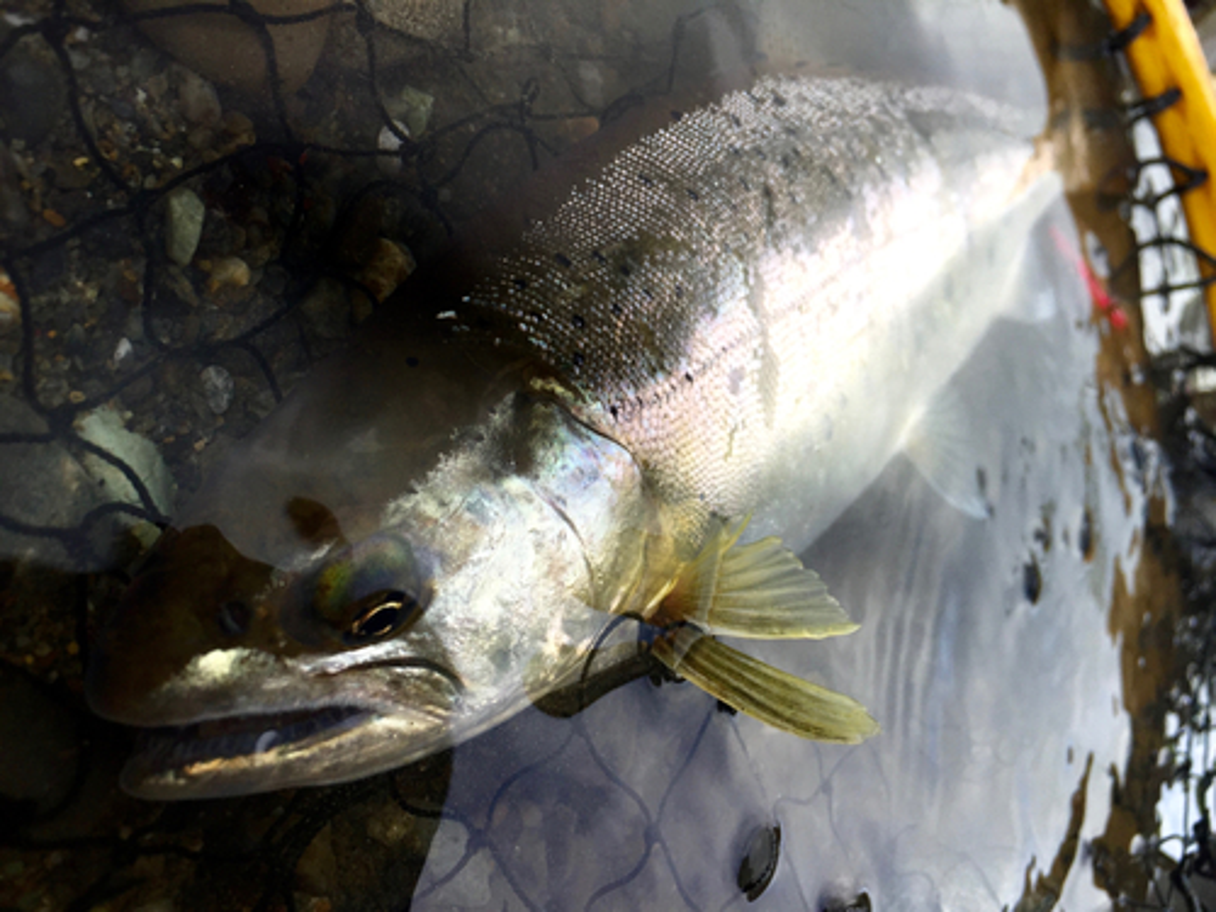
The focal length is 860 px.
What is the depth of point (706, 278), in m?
0.30
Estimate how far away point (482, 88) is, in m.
0.37
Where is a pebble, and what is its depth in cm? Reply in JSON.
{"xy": [127, 453], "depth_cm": 27.2}
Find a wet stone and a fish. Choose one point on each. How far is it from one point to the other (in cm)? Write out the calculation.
Wet stone: at (183, 224), depth ≈ 29.2 cm
Fish: at (589, 443), depth ≈ 27.1 cm
Gap in the image plane ≈ 15.7 cm
Depth gap = 29.2 − 27.1 = 2.1 cm
Straight-line distance = √(gap in the image plane² + depth gap²) = √(15.7² + 2.1²) = 15.8 cm
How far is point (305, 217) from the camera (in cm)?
31.7
